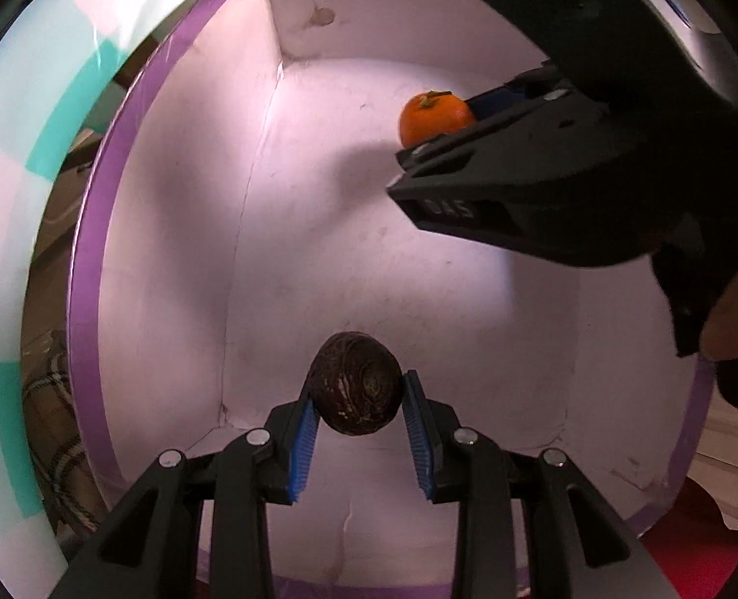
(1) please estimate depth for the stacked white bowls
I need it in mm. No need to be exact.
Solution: I can't find the stacked white bowls in this picture.
(2) Do you have the dark brown fruit in sight? Write 1 for yes and 0 for no.
Solution: 1
(3) I want to know how far the surface at <592, 426> is from the surface at <426, 276>. I need it in mm. No need to be exact.
Solution: 150 mm
